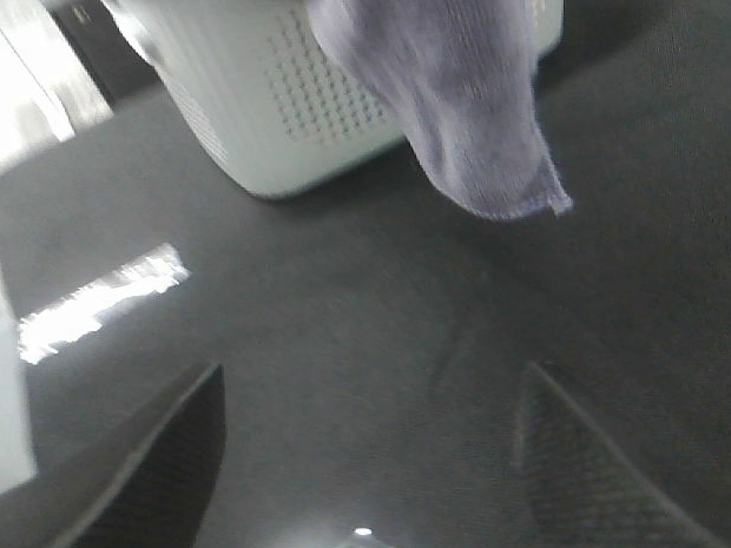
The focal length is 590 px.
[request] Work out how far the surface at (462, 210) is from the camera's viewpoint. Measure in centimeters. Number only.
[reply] 42.3
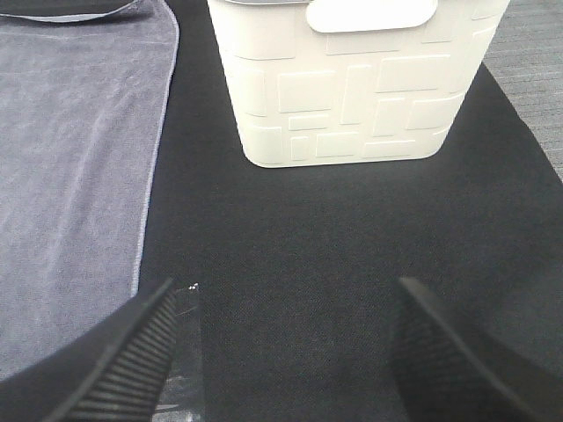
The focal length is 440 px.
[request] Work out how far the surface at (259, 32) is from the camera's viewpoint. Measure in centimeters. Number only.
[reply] 32.1
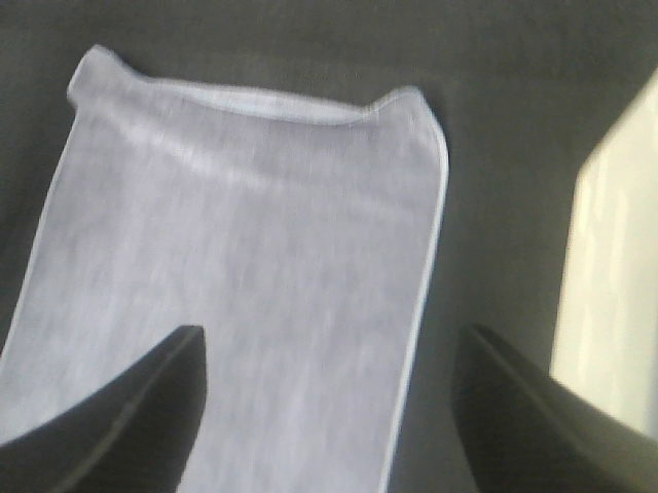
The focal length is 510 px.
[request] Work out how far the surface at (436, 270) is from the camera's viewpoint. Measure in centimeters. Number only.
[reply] 39.2
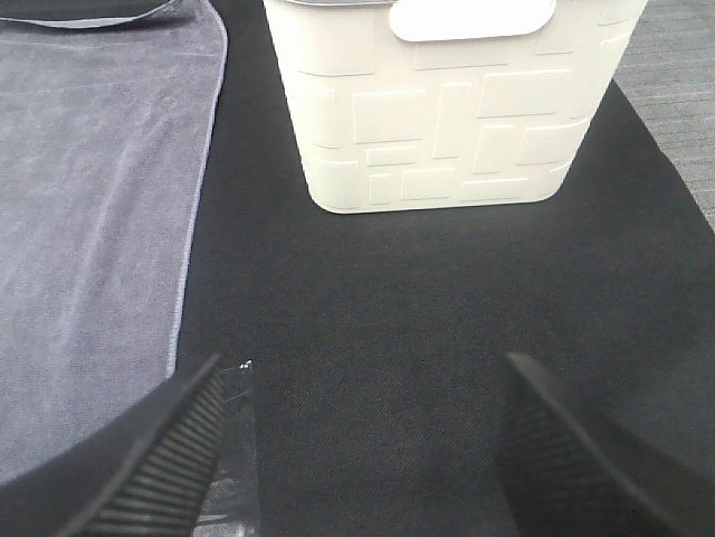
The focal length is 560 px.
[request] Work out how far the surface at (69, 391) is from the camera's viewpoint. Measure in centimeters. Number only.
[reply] 37.1
